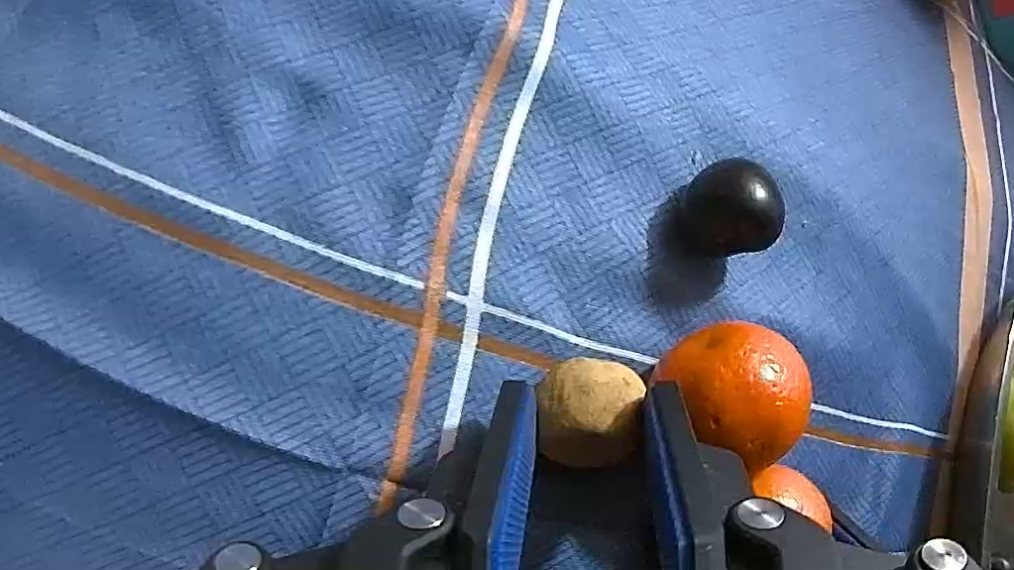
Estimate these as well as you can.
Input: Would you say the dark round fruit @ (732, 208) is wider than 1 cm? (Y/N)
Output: Y
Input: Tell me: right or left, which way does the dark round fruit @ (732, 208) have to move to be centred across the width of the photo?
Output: left
